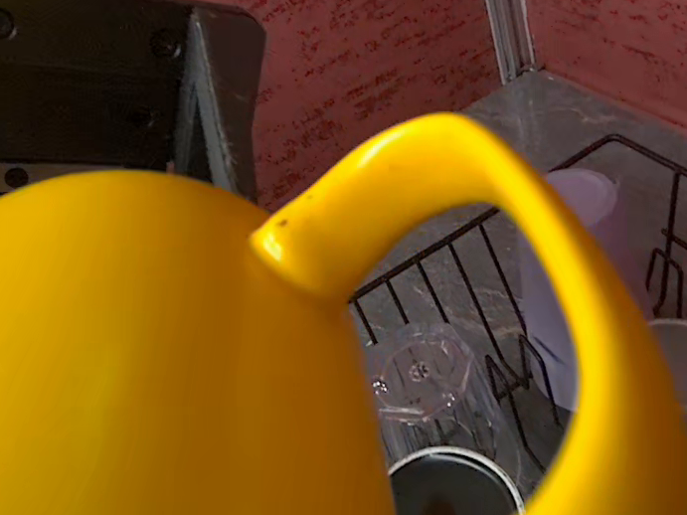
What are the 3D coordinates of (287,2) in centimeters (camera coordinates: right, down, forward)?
(-6.2, -26.7, 72.2)

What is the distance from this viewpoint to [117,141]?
0.626 ft

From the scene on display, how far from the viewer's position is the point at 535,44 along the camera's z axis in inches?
33.05

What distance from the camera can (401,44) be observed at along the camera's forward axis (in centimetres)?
80.3

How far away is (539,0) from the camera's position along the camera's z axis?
0.786m

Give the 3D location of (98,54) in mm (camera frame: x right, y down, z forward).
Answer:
(-64, -50, 173)

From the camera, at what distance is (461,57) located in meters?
0.849

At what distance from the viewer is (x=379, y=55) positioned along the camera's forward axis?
2.617 feet

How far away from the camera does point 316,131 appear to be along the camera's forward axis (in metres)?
0.811

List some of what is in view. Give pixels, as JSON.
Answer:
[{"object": "lilac tumbler", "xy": [586, 214]}]

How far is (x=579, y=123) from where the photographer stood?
70.9cm
